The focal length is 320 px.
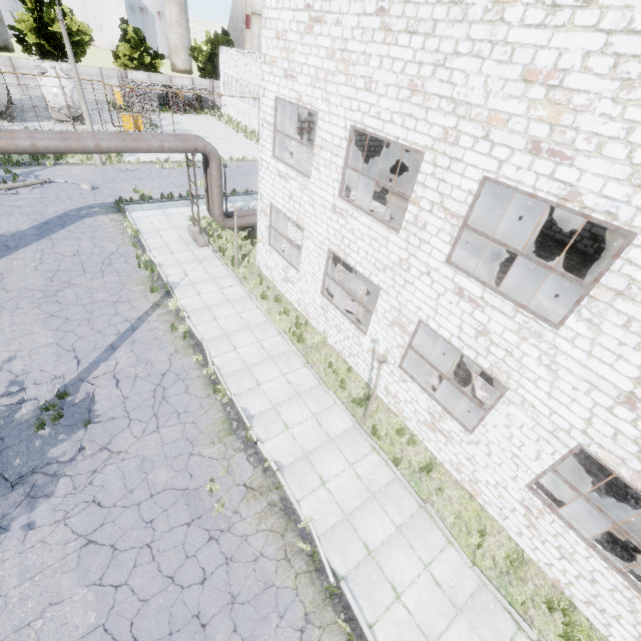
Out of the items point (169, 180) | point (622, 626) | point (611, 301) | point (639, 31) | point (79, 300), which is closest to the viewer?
point (639, 31)

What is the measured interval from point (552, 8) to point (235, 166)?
28889mm

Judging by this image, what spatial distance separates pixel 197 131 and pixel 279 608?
44.8 meters

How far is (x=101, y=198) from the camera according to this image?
2094cm

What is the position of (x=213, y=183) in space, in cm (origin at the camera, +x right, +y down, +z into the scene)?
(-552, -707, 1658)

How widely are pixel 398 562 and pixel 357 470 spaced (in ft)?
7.85

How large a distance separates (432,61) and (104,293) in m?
14.4

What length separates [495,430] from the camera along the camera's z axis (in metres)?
8.30

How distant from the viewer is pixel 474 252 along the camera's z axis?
37.8ft

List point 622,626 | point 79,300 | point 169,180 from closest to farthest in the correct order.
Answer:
point 622,626 → point 79,300 → point 169,180

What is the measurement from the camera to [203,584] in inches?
281

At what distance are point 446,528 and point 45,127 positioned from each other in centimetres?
4424

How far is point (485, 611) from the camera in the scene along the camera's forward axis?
7.50m

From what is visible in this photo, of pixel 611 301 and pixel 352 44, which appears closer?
pixel 611 301

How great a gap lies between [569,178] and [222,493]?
1042 cm

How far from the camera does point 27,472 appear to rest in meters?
8.21

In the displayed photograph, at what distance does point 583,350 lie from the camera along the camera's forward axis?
20.4ft

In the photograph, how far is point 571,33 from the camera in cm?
512

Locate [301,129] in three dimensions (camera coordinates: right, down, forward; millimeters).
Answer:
(-820, -8446, 14188)

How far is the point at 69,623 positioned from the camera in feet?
20.9

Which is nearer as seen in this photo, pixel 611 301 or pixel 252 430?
pixel 611 301

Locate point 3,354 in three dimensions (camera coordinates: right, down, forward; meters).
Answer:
(-10.77, 1.14, 10.89)
